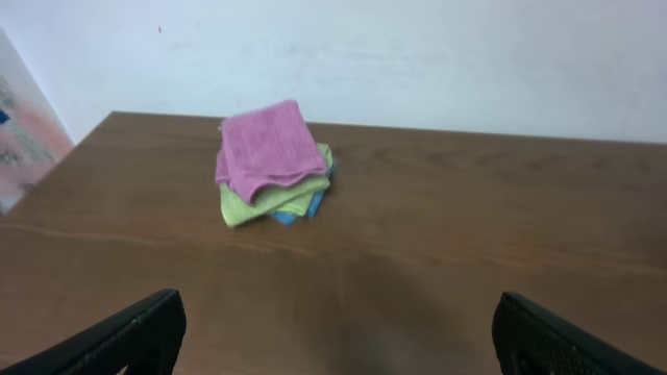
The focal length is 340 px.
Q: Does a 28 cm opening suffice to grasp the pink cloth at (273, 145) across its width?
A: yep
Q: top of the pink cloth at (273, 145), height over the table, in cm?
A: Its top is 13 cm up.
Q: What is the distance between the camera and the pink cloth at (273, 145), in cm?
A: Around 51 cm.
